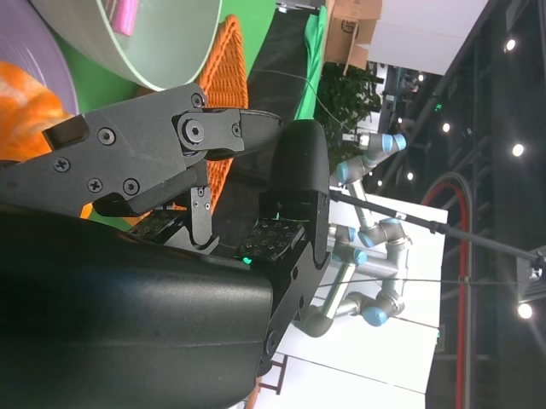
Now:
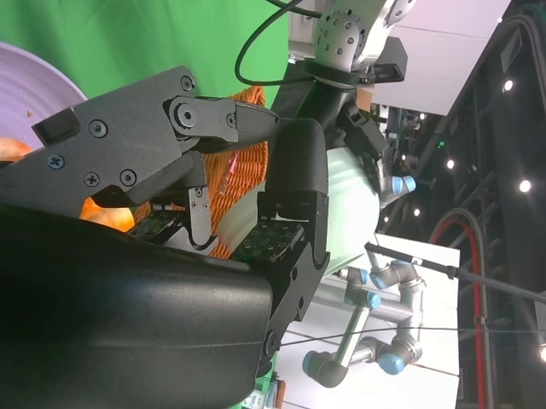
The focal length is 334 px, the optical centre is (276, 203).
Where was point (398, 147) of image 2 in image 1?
[395, 110]
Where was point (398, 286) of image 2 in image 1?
[385, 245]
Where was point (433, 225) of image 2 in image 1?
[426, 188]
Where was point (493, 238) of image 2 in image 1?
[483, 201]
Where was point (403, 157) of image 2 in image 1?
[400, 120]
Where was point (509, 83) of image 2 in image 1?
[512, 42]
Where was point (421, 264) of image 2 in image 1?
[405, 219]
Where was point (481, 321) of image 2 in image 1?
[465, 280]
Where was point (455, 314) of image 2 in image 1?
[439, 271]
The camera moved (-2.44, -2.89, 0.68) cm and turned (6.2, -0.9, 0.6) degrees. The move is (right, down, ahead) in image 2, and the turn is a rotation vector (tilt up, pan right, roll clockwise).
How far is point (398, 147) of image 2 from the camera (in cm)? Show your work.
In image 1: (395, 110)
Lens distortion: small
With the camera's turn undone = (395, 110) rotated by (-6.2, 0.9, -0.6) degrees = (397, 146)
Shift in x = 397 - 398 = -1 px, too small to triangulate
Depth ≈ 580.3 cm
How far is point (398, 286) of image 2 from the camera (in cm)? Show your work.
In image 1: (385, 245)
Lens distortion: small
With the camera's turn undone = (385, 245) rotated by (-6.2, 0.9, -0.6) degrees = (394, 281)
Shift in y = 281 - 286 = -5 px, too small to triangulate
Depth ≈ 178.7 cm
